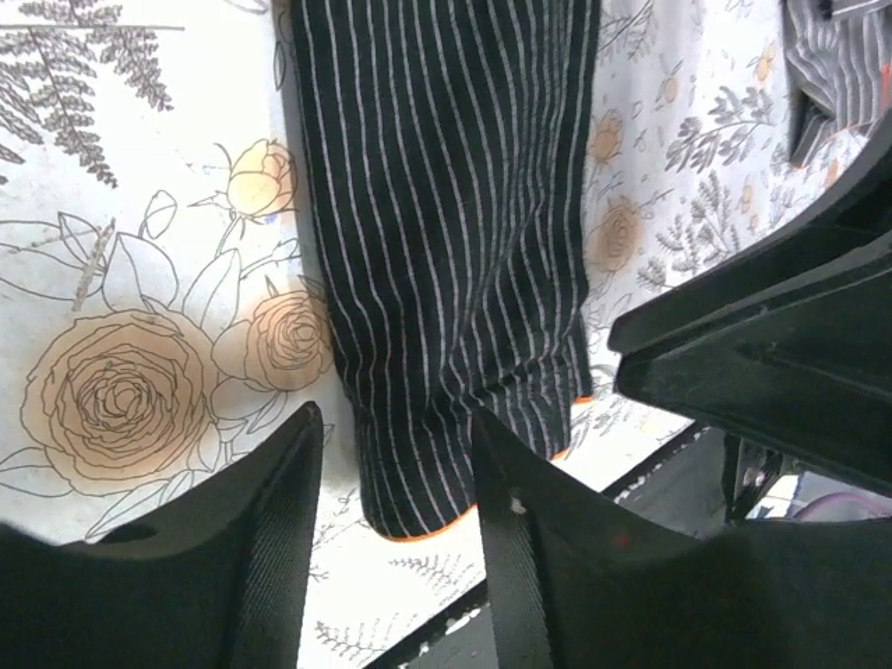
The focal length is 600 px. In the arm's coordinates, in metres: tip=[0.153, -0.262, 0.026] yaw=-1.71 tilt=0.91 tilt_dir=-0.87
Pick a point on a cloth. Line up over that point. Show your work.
Cloth: pixel (443, 83)
Spot straight below the gripper: (383, 409)
Error right in the image ≈ 0.021 m
Error up in the image ≈ 0.080 m
Image right, in the arm's axes = (cos(yaw), sin(yaw)) = (cos(-1.71), sin(-1.71)) = (-0.139, -0.990)
Image up, in the arm's axes = (-sin(yaw), cos(yaw)) = (0.990, -0.139)
Move = error right × image right + error up × image up = 0.021 × (-0.139, -0.990) + 0.080 × (0.990, -0.139) = (0.076, -0.032) m
Goal = tip + move = (0.153, -0.262) + (0.076, -0.032) = (0.229, -0.294) m
Length of the move = √(0.076² + (-0.032)²) = 0.082 m
Lined up before the move (within 0.02 m)? 0.082 ≥ 0.02, so no
